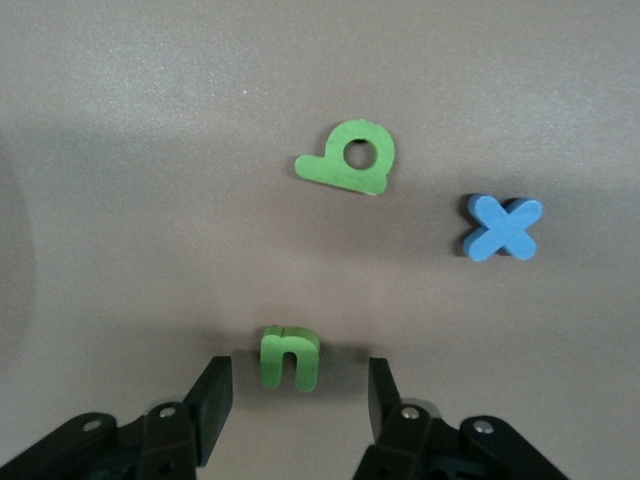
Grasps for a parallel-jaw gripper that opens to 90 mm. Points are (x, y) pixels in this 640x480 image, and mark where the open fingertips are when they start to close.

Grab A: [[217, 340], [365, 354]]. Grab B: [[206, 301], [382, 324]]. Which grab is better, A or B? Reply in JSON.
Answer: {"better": "A", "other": "slips"}

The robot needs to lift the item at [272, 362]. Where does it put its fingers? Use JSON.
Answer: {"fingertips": [[234, 347], [345, 362]]}

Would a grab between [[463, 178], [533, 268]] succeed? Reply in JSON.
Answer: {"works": true}

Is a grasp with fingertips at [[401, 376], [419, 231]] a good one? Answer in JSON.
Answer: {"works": false, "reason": "misses"}

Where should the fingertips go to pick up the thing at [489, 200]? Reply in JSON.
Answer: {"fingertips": [[435, 223], [561, 228]]}

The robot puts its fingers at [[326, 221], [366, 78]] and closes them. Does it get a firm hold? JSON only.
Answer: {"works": true}

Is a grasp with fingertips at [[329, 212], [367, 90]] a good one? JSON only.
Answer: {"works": true}

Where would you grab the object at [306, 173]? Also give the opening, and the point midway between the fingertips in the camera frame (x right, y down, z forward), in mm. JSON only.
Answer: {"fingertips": [[329, 215], [363, 85]], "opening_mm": 47, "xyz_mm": [8, -33, 138]}

